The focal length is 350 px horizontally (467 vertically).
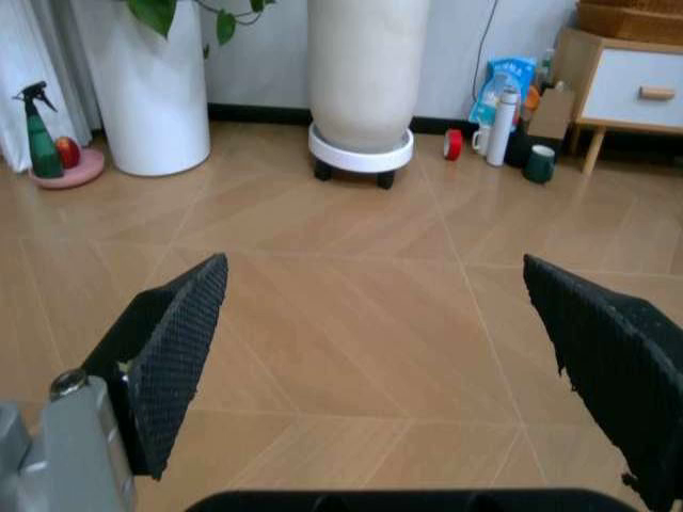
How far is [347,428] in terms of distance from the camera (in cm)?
60.6

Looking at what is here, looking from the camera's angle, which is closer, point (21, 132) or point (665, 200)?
point (21, 132)

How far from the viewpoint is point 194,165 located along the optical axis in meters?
1.267

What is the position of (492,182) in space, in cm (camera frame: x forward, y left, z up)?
(131.9, -59.0, 21.6)

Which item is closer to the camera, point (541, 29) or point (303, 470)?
point (303, 470)

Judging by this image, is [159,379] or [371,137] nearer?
[159,379]

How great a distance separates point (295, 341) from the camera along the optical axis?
2.397 feet

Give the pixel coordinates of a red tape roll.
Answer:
(455,144)

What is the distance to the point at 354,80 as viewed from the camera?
3.466 feet

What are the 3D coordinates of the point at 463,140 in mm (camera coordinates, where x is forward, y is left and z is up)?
(1623, -589, 417)

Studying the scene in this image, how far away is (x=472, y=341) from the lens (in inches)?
29.91

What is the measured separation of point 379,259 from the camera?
0.945 metres

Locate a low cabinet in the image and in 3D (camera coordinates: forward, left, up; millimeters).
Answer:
[635, 90], at (1259, -1097, 465)

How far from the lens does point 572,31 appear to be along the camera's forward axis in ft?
4.504

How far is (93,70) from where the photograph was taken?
3.534ft

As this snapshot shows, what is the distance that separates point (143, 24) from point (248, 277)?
67.0 centimetres

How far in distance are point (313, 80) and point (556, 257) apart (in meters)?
0.869

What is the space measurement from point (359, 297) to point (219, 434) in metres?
0.393

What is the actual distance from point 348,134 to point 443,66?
68.8 centimetres

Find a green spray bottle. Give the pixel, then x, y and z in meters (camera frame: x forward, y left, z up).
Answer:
(37,132), at (1.060, 0.943, 0.293)
